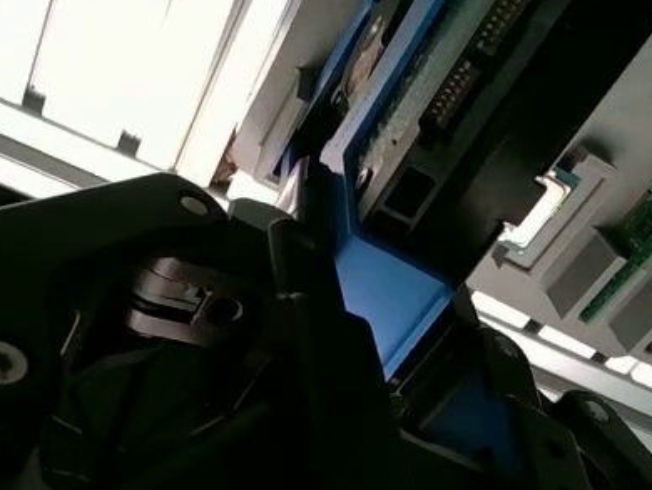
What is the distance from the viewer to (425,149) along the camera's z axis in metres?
0.118

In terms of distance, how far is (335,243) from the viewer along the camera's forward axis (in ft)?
0.408

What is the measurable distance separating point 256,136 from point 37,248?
0.186m

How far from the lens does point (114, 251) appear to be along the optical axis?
0.091 meters

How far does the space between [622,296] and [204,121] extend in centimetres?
19.5

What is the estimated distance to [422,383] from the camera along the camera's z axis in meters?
0.131

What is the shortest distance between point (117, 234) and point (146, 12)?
0.591ft

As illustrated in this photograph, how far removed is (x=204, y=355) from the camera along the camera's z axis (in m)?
0.109

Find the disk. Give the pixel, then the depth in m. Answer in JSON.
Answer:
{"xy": [477, 17], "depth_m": 0.117}

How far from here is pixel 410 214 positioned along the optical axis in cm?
12.0

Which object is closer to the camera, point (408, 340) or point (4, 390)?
point (4, 390)

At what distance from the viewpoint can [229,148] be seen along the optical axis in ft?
0.898

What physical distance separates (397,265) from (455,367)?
0.077ft

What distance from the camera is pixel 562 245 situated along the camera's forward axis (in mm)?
278

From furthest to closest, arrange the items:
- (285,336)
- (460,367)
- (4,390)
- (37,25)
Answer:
(37,25)
(460,367)
(285,336)
(4,390)

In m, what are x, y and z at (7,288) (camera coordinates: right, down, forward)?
(-0.037, 0.005, 0.075)

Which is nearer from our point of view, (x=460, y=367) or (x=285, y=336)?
(x=285, y=336)

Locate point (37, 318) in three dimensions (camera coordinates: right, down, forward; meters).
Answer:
(-0.032, 0.008, 0.072)
